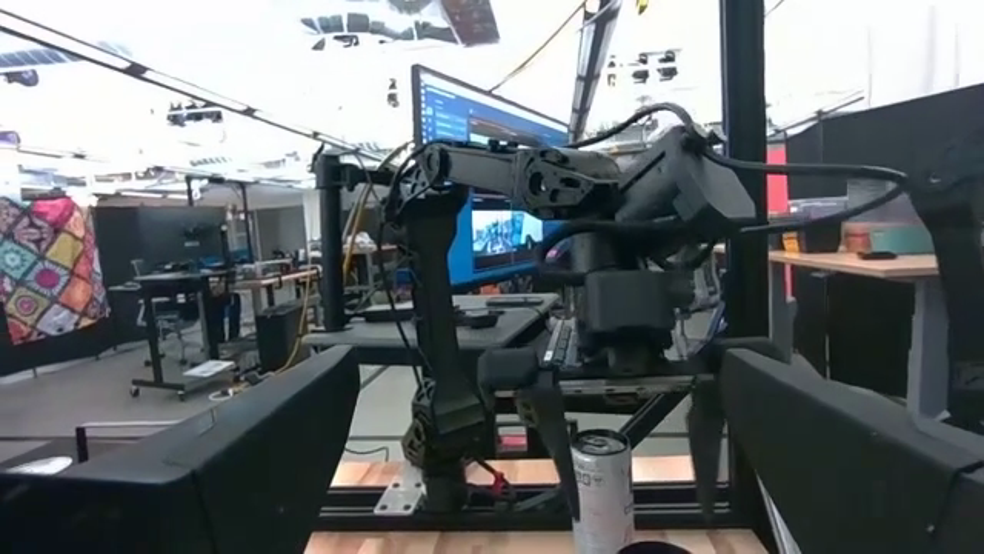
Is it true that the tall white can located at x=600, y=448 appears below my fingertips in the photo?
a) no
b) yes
b
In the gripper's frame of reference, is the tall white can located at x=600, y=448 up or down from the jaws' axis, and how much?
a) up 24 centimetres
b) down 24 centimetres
b
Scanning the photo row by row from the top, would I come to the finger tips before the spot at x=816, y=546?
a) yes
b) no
a
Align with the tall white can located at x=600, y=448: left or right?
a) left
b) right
b
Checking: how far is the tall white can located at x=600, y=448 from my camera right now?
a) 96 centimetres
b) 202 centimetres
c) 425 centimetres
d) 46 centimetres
d
